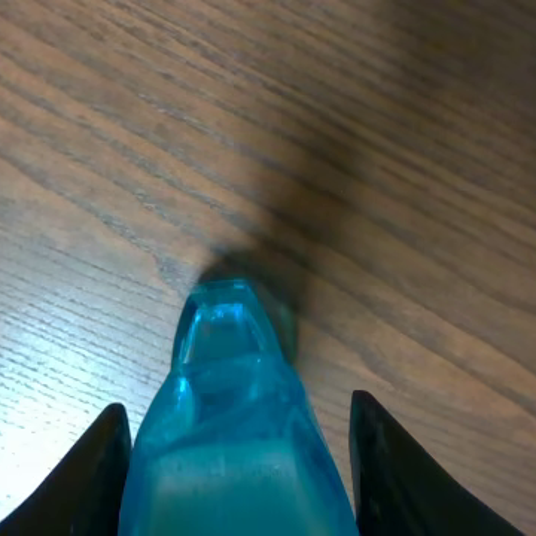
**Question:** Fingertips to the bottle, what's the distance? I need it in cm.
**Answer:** 1.1 centimetres, roughly.

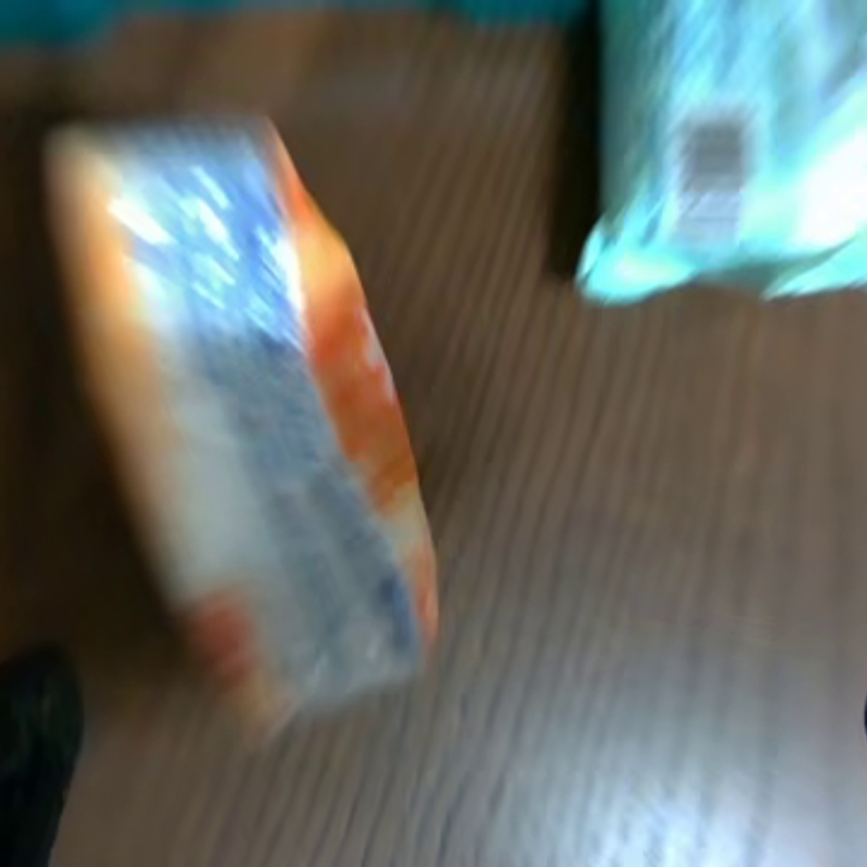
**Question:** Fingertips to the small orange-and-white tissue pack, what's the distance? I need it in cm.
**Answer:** 5.2 centimetres, roughly.

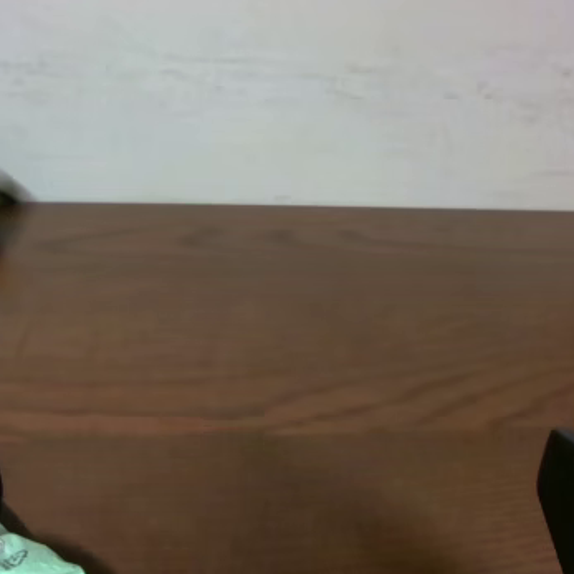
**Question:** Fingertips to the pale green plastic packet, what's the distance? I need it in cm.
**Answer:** 16.0 centimetres, roughly.

